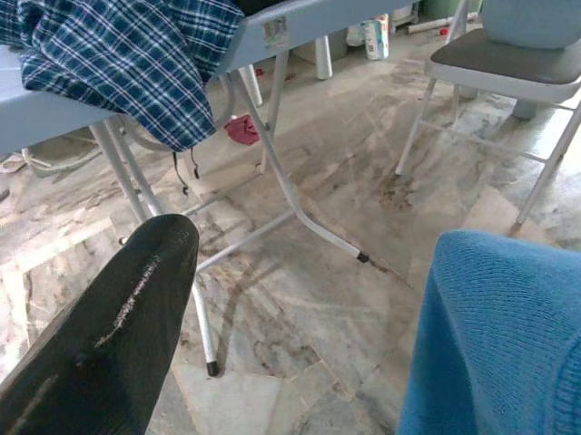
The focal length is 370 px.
* **range to point (549, 223):** 105.5 centimetres.
* **point (140, 255) depth from viewpoint:** 7.6 centimetres.
* **camera depth of point (334, 375):** 82.1 centimetres.
* **lens-to-point (135, 63) distance:** 31.6 centimetres.
* **distance camera to point (400, 319):** 89.6 centimetres.
* **camera-to-point (498, 54) distance:** 96.1 centimetres.
